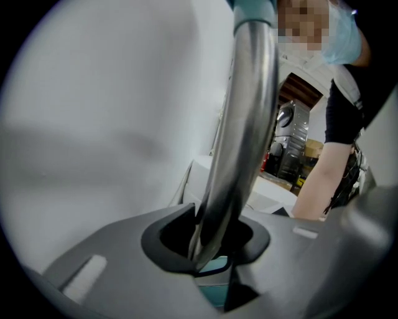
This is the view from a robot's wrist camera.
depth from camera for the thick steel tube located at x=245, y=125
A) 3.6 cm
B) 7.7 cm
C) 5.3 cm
C)
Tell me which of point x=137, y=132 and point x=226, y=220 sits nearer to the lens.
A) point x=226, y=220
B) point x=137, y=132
A)
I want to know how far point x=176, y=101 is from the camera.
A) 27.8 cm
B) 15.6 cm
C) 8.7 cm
B)
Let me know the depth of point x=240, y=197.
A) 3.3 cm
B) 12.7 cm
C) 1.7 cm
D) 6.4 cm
D)
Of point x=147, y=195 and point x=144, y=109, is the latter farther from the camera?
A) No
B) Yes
A)
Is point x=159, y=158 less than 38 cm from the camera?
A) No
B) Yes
B)
